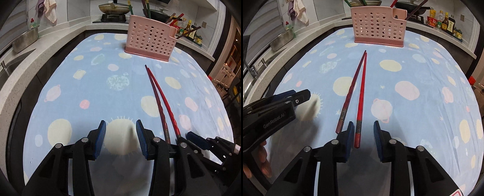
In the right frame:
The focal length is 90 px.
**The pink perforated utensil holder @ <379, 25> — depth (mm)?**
223

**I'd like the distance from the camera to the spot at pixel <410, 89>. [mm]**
161

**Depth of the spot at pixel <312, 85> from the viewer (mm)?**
188

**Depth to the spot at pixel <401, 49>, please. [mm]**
257

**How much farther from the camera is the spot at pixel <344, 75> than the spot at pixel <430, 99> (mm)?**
50

